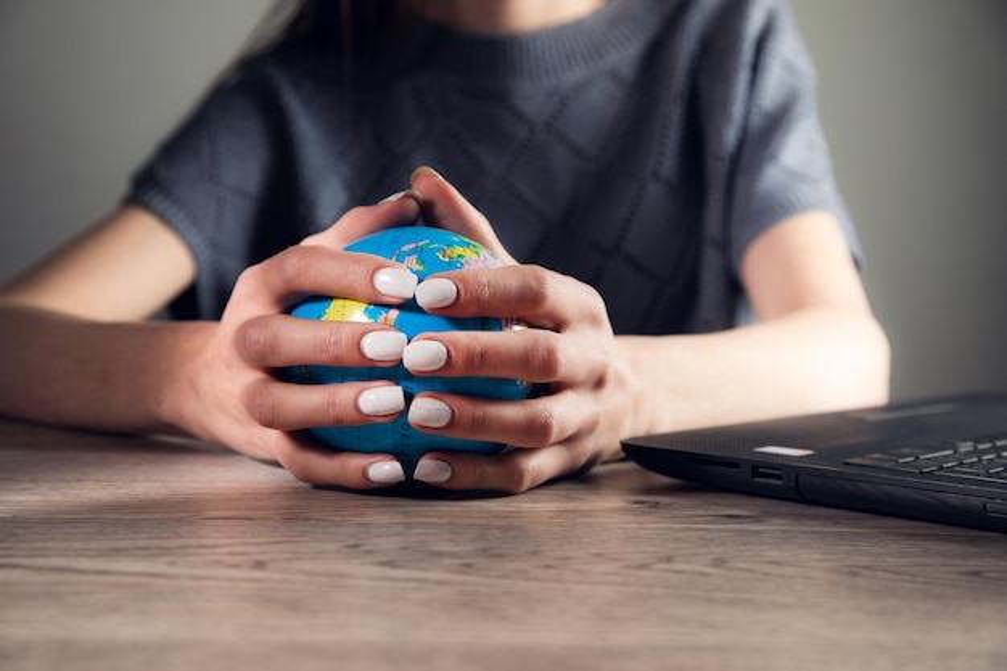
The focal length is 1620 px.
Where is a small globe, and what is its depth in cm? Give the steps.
Pixel: (409, 322)
Edge pixels: (390, 451), (425, 229)
Size in the image = √((425 − 390)² + (451 − 229)²) = 225 px
Physical size ≈ 7.6 cm
Distance = focal length × physical size / size in the image = 1620 × 7.6 / 225 = 54.7 cm
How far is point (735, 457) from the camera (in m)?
0.567
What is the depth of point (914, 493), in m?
0.523
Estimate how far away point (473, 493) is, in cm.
56.8
